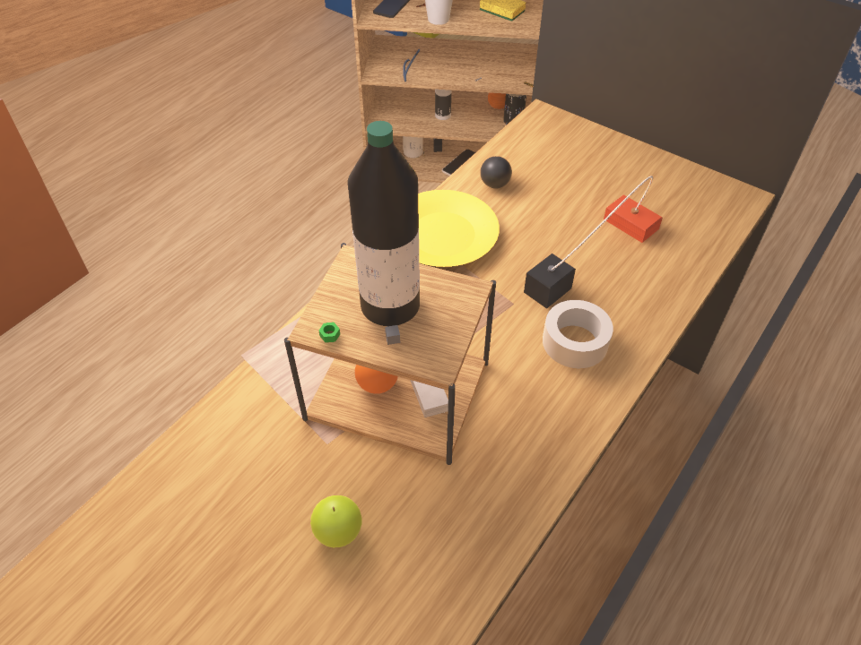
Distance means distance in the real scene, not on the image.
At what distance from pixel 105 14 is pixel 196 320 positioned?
162.8 centimetres

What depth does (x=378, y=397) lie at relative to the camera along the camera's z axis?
1.26 meters

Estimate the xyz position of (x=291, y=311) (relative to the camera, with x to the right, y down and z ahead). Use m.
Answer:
(-0.405, -0.033, 2.230)

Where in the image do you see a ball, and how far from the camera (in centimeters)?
(496,172), 156.3 centimeters

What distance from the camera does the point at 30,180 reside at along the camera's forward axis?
79.24 inches

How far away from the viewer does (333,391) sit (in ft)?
4.15

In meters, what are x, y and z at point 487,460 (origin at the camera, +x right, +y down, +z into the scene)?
(0.089, 0.216, 1.198)

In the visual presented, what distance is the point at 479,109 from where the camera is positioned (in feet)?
8.35

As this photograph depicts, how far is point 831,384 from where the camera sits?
2064 mm

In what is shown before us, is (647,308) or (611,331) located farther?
(647,308)

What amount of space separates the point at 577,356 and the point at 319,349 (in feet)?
1.50

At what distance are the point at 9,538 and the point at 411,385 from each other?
115.1cm

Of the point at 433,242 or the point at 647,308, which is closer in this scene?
the point at 647,308

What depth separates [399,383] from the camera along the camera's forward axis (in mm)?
1275

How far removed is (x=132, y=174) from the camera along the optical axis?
2627 millimetres

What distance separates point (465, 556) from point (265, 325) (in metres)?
1.26

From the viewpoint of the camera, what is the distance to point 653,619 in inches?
65.50
